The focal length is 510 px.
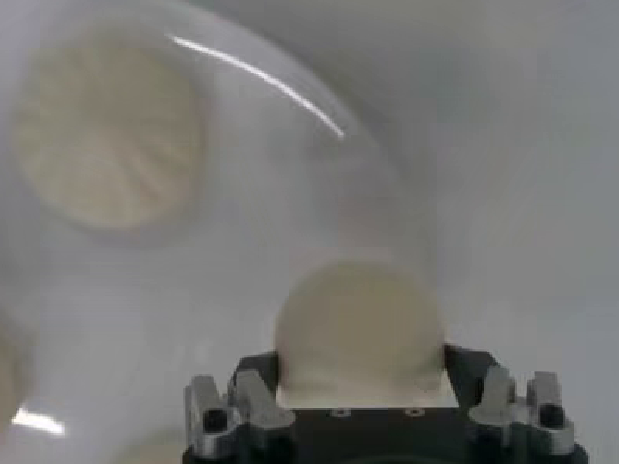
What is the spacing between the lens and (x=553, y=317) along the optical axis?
313mm

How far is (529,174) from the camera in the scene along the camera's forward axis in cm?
30.6

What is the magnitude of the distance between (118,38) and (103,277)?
0.357ft

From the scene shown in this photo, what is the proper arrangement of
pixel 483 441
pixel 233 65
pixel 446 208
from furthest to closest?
pixel 446 208, pixel 233 65, pixel 483 441

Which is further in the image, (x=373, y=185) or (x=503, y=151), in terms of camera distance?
(x=503, y=151)

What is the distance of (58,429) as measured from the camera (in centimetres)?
24.5

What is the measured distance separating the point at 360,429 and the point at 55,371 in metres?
0.163

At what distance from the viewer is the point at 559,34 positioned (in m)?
0.308

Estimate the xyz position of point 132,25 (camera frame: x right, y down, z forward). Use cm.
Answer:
(-7.7, -9.1, 23.2)

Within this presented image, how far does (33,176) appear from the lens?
0.237 m

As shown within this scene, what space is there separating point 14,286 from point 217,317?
0.092 m

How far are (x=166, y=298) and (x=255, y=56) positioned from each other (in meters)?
0.123

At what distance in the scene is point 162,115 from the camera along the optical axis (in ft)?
0.802

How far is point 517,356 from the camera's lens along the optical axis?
30.7 cm

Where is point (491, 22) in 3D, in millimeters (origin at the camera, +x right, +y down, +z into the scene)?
(107, -123, 297)

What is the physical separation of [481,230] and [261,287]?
0.443 feet

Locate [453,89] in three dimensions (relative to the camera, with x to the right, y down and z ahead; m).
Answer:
(0.084, -0.082, 0.292)

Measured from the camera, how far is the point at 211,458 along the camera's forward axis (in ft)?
0.462

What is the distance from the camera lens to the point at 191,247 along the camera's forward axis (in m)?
0.256

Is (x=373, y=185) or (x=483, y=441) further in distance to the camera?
(x=373, y=185)

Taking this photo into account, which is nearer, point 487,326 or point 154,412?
point 154,412

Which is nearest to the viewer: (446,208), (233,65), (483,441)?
(483,441)

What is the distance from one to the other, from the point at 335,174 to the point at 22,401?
0.593 ft
